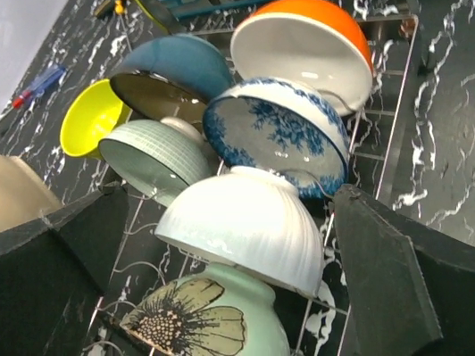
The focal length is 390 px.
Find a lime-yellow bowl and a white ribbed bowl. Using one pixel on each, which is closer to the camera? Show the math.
Lime-yellow bowl: pixel (98, 112), depth ≈ 55.4 cm
White ribbed bowl: pixel (235, 219), depth ≈ 22.6 cm
Depths: 22.6 < 55.4
Closer to the camera: white ribbed bowl
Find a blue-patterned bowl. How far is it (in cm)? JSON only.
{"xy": [271, 124], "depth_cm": 33.7}
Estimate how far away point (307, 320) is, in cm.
31.9
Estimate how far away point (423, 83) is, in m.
0.355
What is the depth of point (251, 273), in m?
0.246
